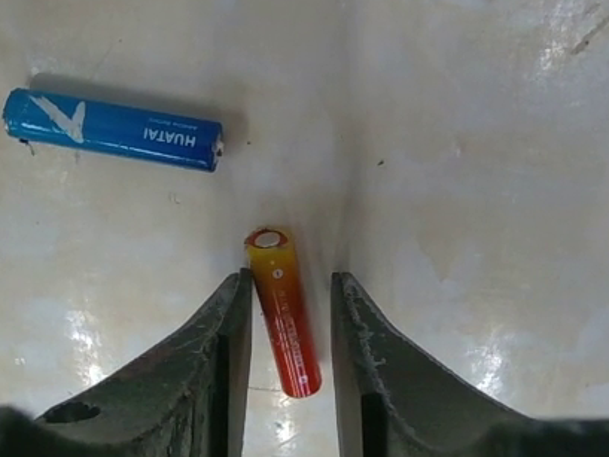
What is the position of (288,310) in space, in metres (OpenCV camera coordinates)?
(-0.004, 0.018, 0.148)

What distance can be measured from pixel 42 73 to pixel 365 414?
0.09 meters

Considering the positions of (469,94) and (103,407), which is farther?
(469,94)

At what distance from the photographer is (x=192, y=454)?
7.7 centimetres

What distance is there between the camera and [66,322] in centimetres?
16.5

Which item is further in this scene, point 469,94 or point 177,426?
point 469,94

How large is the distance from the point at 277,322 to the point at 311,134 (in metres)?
0.04

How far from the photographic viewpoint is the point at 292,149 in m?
0.13

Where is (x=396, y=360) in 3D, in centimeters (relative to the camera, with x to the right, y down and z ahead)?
(1.3, 1.9, 9.4)

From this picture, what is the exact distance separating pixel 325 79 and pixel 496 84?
0.03m

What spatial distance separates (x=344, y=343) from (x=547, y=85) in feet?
0.21

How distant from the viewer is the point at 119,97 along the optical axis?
13.1 cm

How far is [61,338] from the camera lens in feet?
0.55

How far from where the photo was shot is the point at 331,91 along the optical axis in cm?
12.7

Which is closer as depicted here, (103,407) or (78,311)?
(103,407)

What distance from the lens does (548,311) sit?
15.0 centimetres

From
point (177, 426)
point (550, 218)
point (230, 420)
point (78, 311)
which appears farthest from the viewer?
point (78, 311)

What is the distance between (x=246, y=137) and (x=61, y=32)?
42 mm

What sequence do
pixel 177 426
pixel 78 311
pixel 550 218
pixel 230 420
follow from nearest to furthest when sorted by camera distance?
pixel 177 426, pixel 230 420, pixel 550 218, pixel 78 311

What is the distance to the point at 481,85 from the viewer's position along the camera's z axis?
124 millimetres

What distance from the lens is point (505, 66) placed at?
0.398ft

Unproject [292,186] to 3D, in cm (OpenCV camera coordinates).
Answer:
(-0.3, -0.9, 13.9)

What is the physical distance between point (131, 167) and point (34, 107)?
0.02 m
